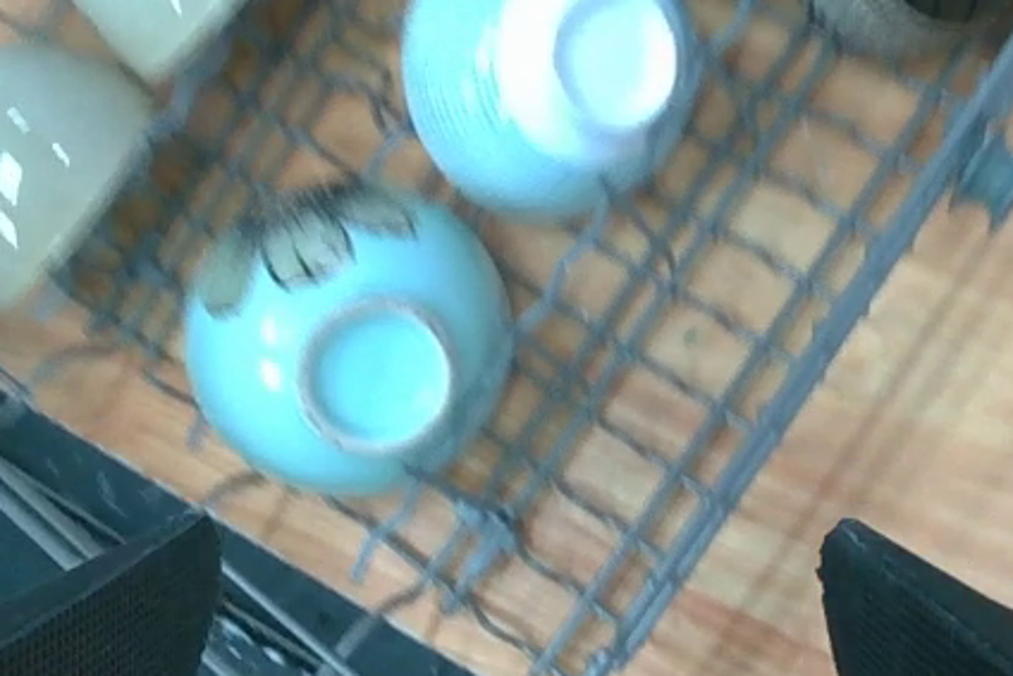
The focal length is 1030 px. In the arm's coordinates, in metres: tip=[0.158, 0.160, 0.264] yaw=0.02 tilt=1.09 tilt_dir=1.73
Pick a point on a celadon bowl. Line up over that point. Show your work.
Celadon bowl: at (352, 333)
Spot straight below the gripper: (676, 579)
Error right in the image ~ -0.100 m
Error up in the image ~ 0.078 m
Image right, in the arm's axes = (cos(yaw), sin(yaw)) = (cos(0.02), sin(0.02)) = (1.000, 0.020)
Image up, in the arm's axes = (-sin(yaw), cos(yaw)) = (-0.020, 1.000)
Move = error right * image right + error up * image up = -0.100 * (1.000, 0.020) + 0.078 * (-0.020, 1.000) = (-0.102, 0.076) m
New position = tip + move = (0.158, 0.160) + (-0.102, 0.076) = (0.056, 0.236) m
Distance to move = sqrt((-0.102)**2 + 0.076**2) = 0.127 m
Lined up before the move (within 0.02 m)? 0.127 >= 0.02, so no
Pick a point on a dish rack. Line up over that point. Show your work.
Dish rack: at (689, 302)
Spot straight below the gripper: (676, 579)
Error right in the image ~ -0.005 m
Error up in the image ~ 0.108 m
Image right, in the arm's axes = (cos(yaw), sin(yaw)) = (cos(0.02), sin(0.02)) = (1.000, 0.020)
Image up, in the arm's axes = (-sin(yaw), cos(yaw)) = (-0.020, 1.000)
Move = error right * image right + error up * image up = -0.005 * (1.000, 0.020) + 0.108 * (-0.020, 1.000) = (-0.007, 0.108) m
New position = tip + move = (0.158, 0.160) + (-0.007, 0.108) = (0.151, 0.268) m
Distance to move = sqrt((-0.007)**2 + 0.108**2) = 0.108 m
Lined up before the move (within 0.02 m)? 0.108 >= 0.02, so no
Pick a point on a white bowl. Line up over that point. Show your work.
White bowl: at (20, 146)
Spot straight below the gripper: (676, 579)
Error right in the image ~ -0.249 m
Error up in the image ~ 0.166 m
Image right, in the arm's axes = (cos(yaw), sin(yaw)) = (cos(0.02), sin(0.02)) = (1.000, 0.020)
Image up, in the arm's axes = (-sin(yaw), cos(yaw)) = (-0.020, 1.000)
Move = error right * image right + error up * image up = -0.249 * (1.000, 0.020) + 0.166 * (-0.020, 1.000) = (-0.252, 0.161) m
New position = tip + move = (0.158, 0.160) + (-0.252, 0.161) = (-0.094, 0.321) m
Distance to move = sqrt((-0.252)**2 + 0.161**2) = 0.299 m
Lined up before the move (within 0.02 m)? 0.299 >= 0.02, so no
